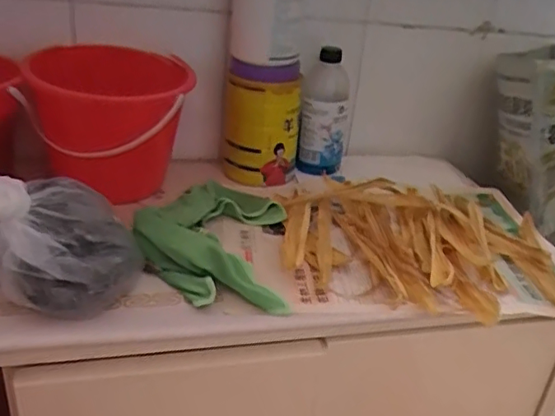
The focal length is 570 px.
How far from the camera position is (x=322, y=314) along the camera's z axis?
1.772ft

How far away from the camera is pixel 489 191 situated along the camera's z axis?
76.7cm

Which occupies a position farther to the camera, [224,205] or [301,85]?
[301,85]

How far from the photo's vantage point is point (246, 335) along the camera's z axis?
0.517 meters

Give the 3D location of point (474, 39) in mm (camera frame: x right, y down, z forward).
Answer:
(304, -261, 875)

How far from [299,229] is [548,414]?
394 mm

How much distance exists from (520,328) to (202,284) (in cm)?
35.4

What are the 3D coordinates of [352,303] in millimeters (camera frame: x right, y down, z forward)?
(73, 94, 555)

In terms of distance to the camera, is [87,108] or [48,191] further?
[87,108]

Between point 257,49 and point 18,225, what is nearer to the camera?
point 18,225

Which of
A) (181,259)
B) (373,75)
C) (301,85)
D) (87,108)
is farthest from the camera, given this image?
(373,75)

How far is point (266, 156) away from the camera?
759mm

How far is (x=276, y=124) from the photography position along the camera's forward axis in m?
0.737

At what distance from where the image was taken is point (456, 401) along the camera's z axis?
650 mm

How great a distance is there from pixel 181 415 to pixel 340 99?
480mm

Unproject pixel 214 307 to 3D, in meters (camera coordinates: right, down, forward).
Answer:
(-0.058, 0.093, 0.526)

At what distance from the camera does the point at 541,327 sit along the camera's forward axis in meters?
0.627

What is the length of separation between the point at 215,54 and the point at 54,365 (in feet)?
1.683

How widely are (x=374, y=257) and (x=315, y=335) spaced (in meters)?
0.113

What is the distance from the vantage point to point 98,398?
0.500 m

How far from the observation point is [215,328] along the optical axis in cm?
50.3

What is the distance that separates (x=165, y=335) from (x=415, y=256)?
27.7 cm

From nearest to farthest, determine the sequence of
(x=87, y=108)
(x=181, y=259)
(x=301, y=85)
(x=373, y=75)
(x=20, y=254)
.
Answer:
(x=20, y=254) → (x=181, y=259) → (x=87, y=108) → (x=301, y=85) → (x=373, y=75)
